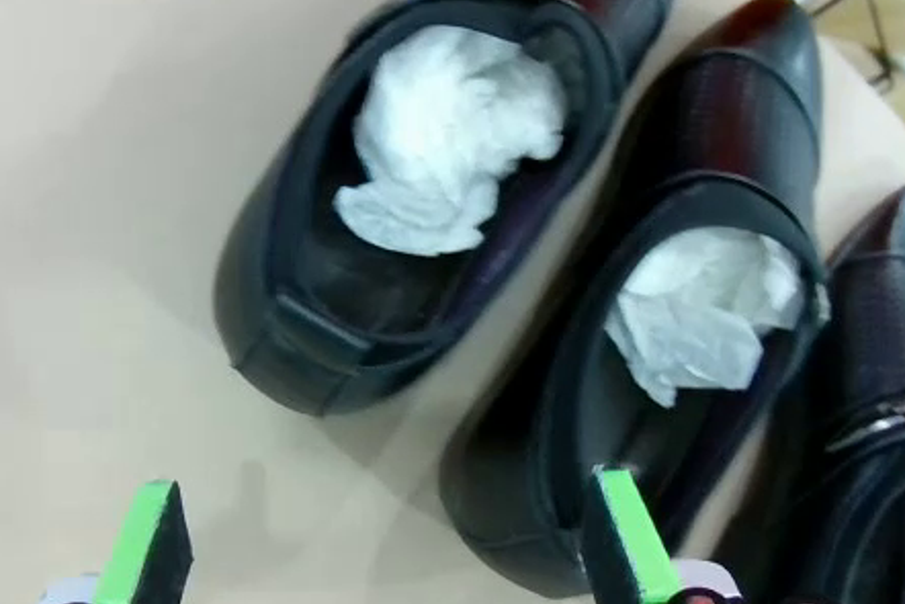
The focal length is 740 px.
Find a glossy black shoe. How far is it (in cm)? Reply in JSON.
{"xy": [873, 510], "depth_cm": 20.2}
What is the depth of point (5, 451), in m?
0.237
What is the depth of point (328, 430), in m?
0.256
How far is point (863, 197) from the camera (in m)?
0.310
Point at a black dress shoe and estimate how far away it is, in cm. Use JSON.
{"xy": [330, 318], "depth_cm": 18.6}
